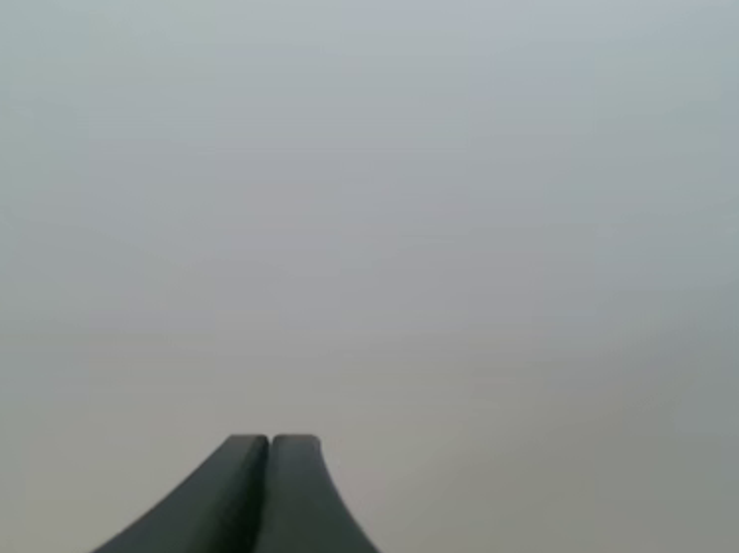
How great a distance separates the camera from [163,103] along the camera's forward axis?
0.488m

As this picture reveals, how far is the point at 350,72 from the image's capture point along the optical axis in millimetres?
488

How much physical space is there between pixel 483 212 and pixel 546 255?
0.174 ft

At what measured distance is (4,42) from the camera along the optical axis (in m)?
0.473

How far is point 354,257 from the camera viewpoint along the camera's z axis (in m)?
0.519

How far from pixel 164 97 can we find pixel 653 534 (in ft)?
1.533

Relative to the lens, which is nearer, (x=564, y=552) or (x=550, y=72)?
(x=550, y=72)

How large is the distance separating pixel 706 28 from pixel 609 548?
14.70 inches

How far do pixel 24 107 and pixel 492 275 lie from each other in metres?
0.325

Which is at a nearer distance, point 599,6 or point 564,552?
point 599,6

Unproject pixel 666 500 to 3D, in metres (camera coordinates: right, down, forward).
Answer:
(0.219, 0.165, 0.568)

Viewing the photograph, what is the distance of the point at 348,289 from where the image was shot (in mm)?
524

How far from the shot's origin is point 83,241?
0.510 meters

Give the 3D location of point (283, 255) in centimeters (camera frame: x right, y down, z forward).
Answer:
(-5.8, -1.4, 51.7)

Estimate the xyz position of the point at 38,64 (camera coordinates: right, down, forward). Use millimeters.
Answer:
(-209, -134, 478)

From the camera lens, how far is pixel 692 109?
0.501 metres

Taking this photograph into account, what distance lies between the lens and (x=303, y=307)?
52.6 centimetres

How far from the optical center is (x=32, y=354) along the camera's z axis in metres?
0.529

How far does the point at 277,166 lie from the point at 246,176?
2.2 centimetres

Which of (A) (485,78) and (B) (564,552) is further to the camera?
(B) (564,552)

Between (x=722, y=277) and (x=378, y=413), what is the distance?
0.255 metres
